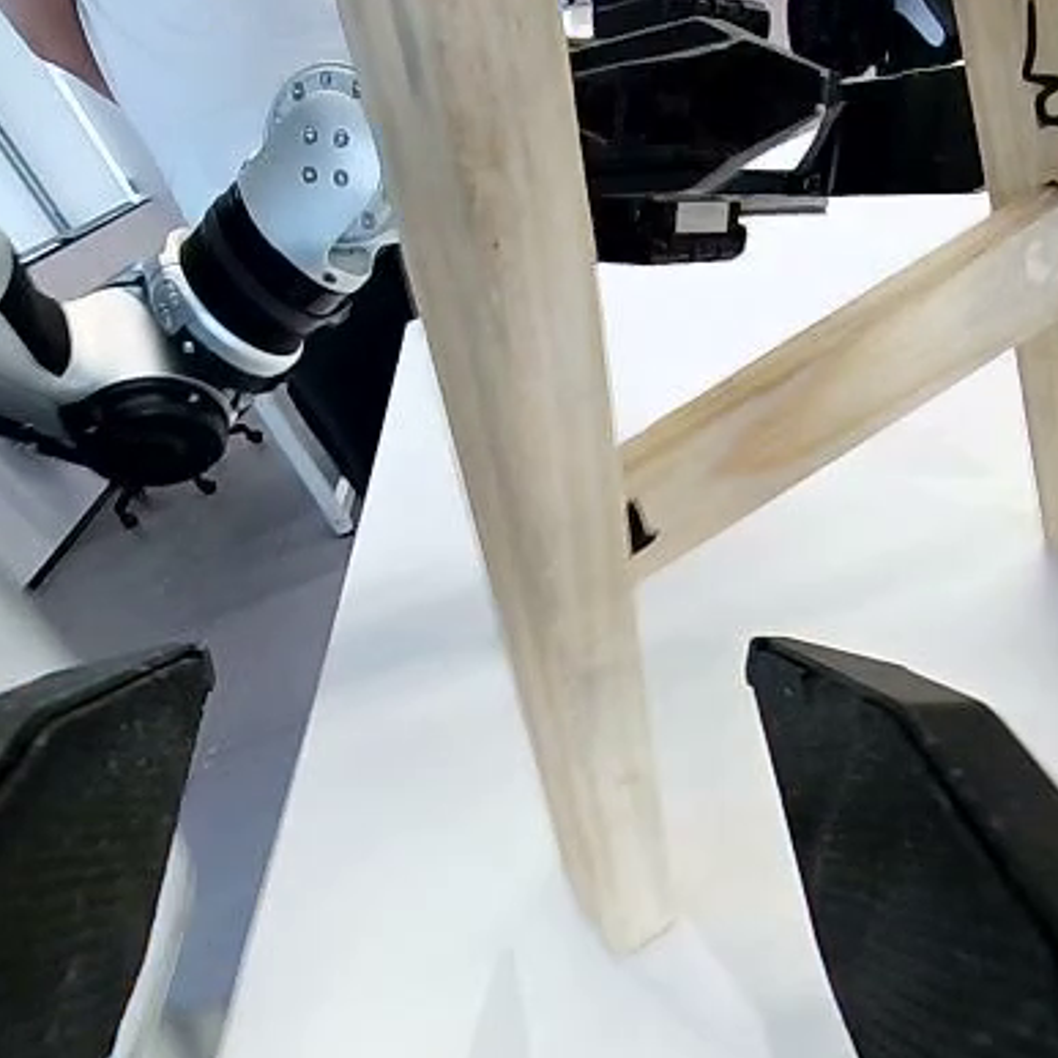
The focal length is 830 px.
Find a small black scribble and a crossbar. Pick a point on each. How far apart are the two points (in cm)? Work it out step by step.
Small black scribble: pixel (1048, 91), depth ~ 18.8 cm
Crossbar: pixel (837, 378), depth ~ 19.1 cm
Difference in the image plane ~ 8.1 cm
Depth difference = 19.1 - 18.8 = 0.3 cm
Straight-line distance = sqrt(difference in the image plane**2 + depth difference**2) = sqrt(8.1**2 + 0.3**2) = 8.1 cm
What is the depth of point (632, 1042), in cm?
19.4
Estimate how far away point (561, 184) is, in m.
0.13
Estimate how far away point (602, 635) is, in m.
0.17
